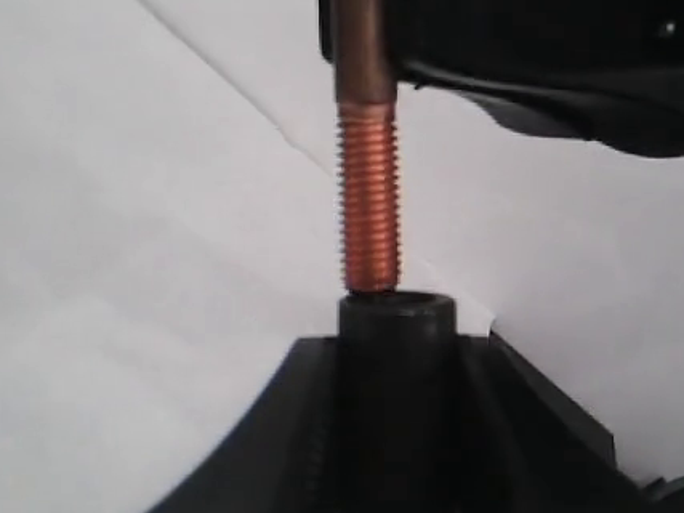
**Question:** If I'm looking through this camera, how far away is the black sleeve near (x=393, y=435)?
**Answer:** 10.6 cm

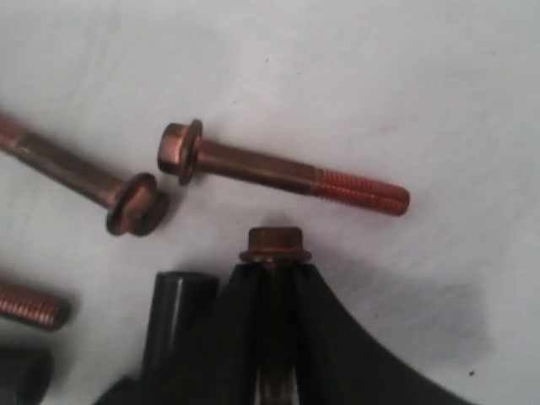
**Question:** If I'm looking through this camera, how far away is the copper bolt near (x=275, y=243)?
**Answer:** 10.9 cm

